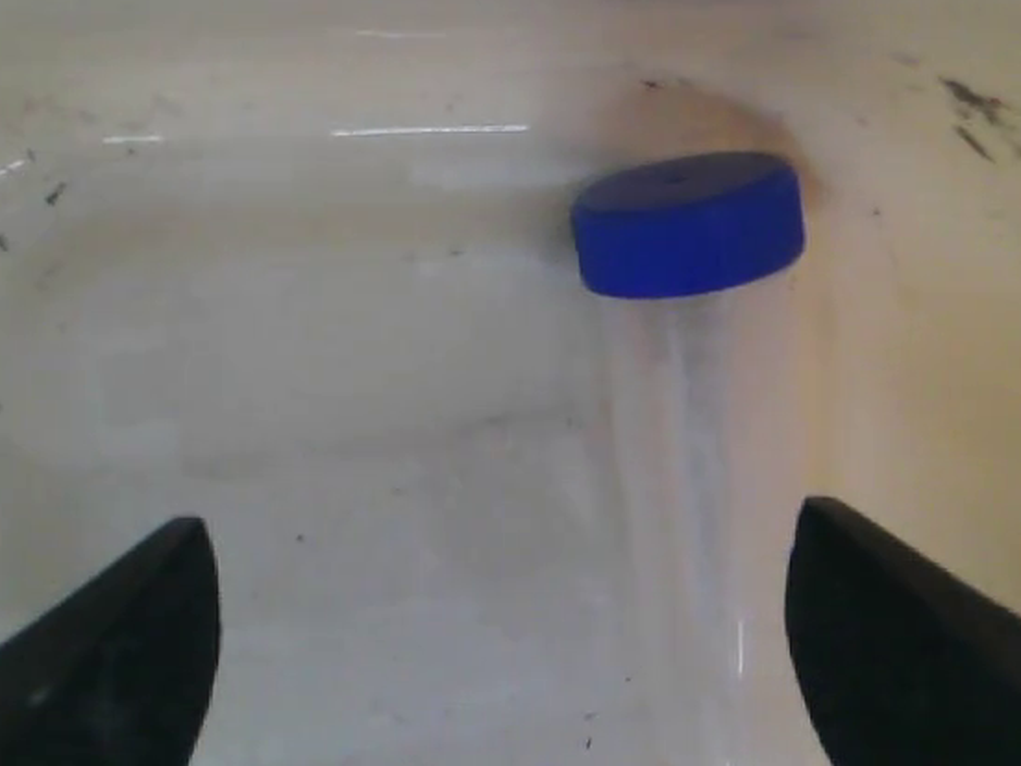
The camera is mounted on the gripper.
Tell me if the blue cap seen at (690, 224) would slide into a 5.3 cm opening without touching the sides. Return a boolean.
True
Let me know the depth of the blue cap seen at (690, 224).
0.121 m.
